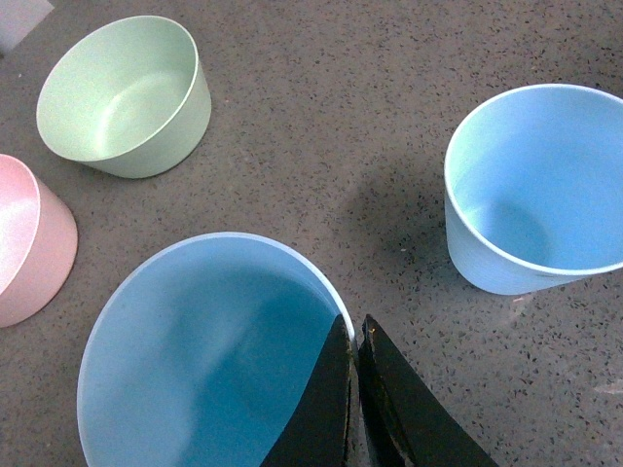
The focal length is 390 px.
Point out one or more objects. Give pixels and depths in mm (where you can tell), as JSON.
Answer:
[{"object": "pink bowl", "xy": [29, 243]}, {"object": "green bowl", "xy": [126, 97], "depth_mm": 302}, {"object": "grey speckled table", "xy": [322, 125], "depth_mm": 259}]

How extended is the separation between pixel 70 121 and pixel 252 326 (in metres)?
0.216

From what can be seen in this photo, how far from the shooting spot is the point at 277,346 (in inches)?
6.67

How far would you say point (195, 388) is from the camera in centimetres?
14.3

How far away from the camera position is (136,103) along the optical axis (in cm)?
29.9

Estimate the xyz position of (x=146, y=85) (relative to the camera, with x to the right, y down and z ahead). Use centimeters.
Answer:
(-12.9, -12.1, 30.2)

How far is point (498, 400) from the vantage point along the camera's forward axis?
18.6 cm

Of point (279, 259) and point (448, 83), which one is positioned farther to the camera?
point (448, 83)

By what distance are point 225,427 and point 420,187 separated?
0.164 m

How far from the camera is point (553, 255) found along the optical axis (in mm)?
191

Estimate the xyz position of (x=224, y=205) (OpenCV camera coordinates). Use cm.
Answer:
(-5.7, -2.2, 25.4)

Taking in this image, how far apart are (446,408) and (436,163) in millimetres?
135

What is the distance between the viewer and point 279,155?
25.8 cm

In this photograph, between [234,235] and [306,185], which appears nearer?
[234,235]

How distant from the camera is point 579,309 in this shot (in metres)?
0.191

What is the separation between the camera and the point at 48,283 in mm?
237

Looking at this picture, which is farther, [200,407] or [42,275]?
[42,275]

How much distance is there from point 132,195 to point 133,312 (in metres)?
0.183
